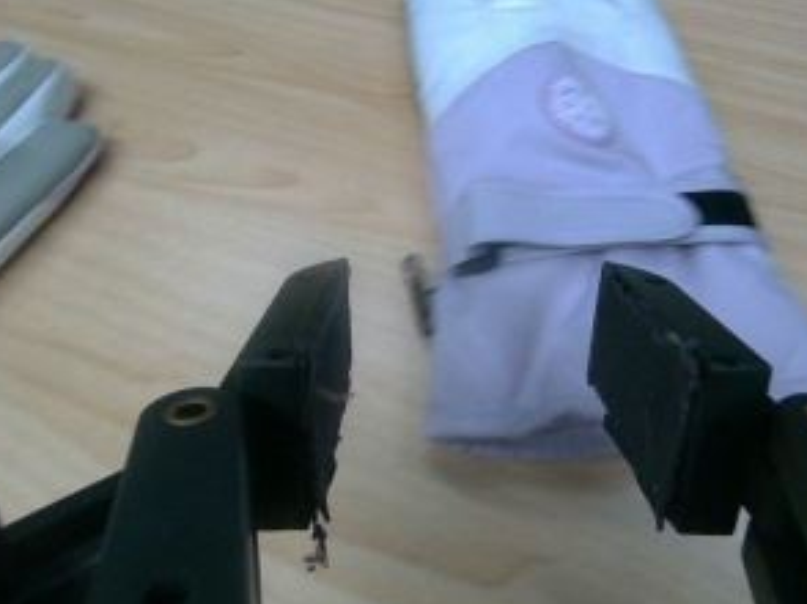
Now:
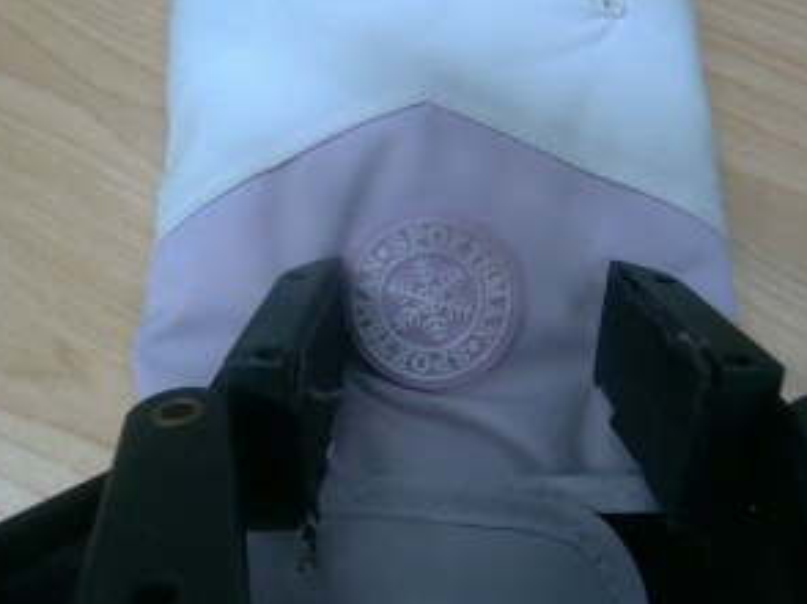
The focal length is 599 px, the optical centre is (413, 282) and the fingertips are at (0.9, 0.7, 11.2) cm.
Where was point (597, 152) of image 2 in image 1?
[631, 64]
